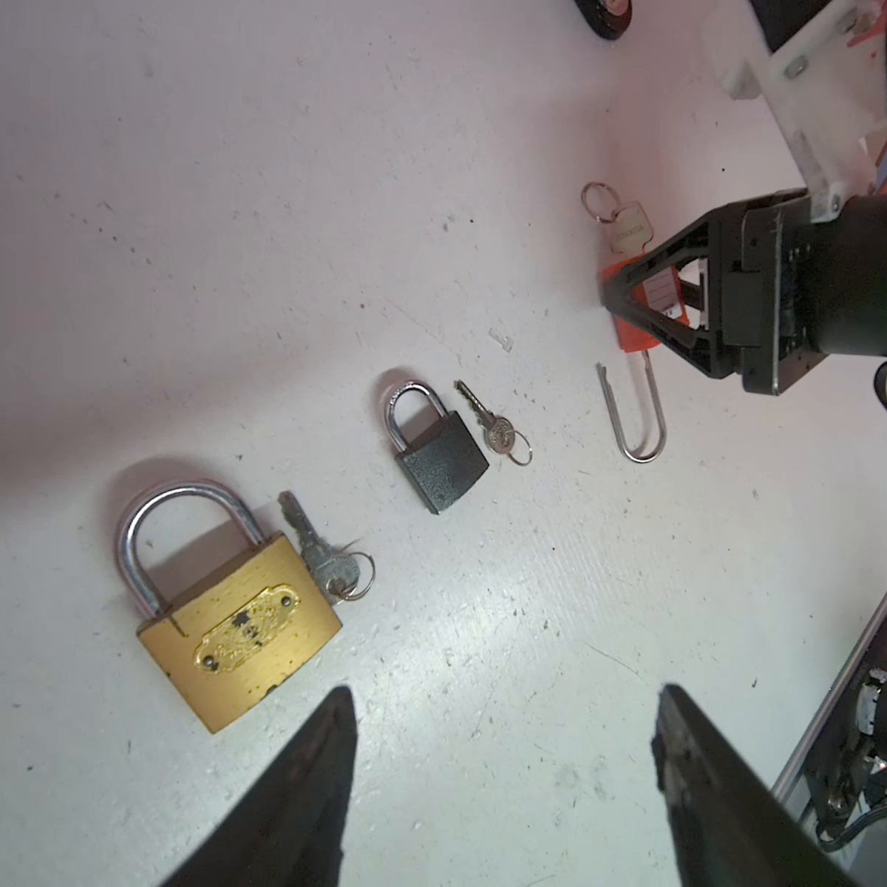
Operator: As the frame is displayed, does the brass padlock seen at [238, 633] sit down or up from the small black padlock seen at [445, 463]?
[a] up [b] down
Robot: b
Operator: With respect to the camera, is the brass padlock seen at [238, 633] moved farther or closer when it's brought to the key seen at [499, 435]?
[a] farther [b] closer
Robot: a
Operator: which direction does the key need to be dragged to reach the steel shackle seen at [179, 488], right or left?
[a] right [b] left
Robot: b
